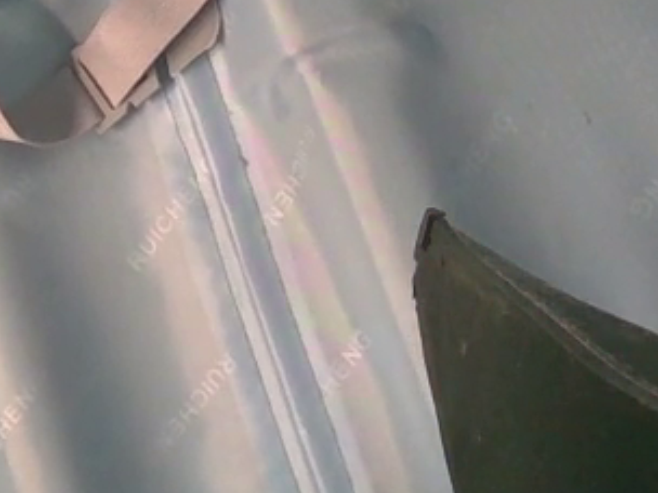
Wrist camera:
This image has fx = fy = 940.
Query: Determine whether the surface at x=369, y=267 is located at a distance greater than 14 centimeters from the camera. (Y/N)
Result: Y
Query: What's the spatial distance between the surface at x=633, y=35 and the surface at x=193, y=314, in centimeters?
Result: 15.7 centimeters
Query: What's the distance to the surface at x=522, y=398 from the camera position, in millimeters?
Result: 112 millimeters
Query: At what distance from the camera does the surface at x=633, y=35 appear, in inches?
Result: 11.0 inches
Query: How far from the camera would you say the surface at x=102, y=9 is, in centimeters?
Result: 29.9 centimeters
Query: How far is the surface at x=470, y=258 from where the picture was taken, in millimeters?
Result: 131 millimeters
